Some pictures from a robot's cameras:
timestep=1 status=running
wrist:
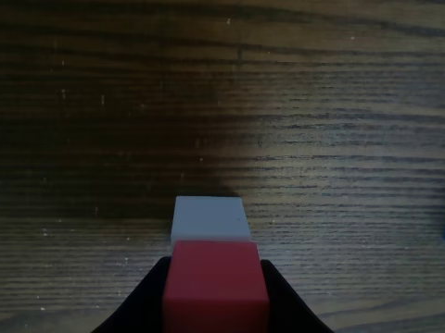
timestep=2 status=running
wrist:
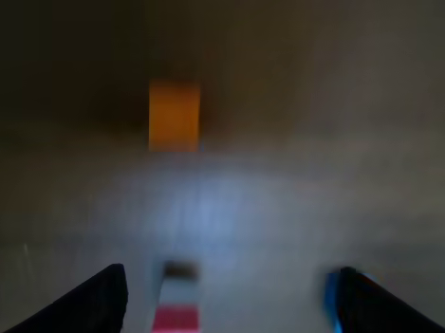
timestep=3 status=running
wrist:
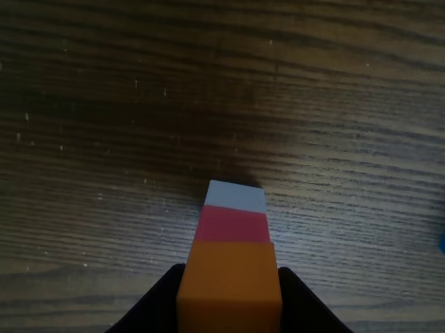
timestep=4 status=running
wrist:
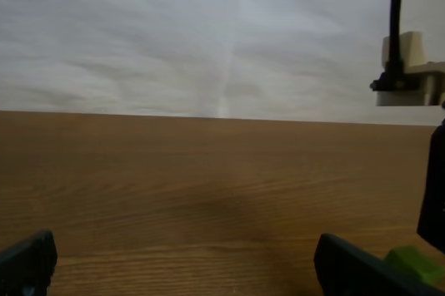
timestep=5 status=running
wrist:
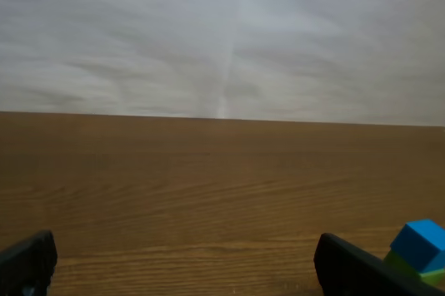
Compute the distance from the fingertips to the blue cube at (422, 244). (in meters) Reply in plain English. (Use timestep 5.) From the fingertips, the distance to the blue cube at (422, 244) comes to 0.226 m.
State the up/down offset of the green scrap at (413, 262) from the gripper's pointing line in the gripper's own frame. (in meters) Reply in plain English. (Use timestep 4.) The end-effector-frame vertical offset from the gripper line to the green scrap at (413, 262) comes out to 0.105 m down.
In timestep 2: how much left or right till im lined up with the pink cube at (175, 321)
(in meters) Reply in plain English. The horizontal offset in the image from the tool tip to the pink cube at (175, 321) is 0.032 m left.
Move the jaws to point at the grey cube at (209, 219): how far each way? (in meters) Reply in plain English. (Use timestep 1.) Along its own axes, the gripper should go toward the grey cube at (209, 219) by 0.001 m left and 0.013 m up.
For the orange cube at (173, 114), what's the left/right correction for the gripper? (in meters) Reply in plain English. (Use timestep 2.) The lateral shift required before the jaws line up with the orange cube at (173, 114) is 0.032 m left.
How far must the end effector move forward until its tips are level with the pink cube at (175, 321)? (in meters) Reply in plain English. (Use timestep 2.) Looking down the gripper's axis, the fingertips are behind the pink cube at (175, 321) by 0.049 m.
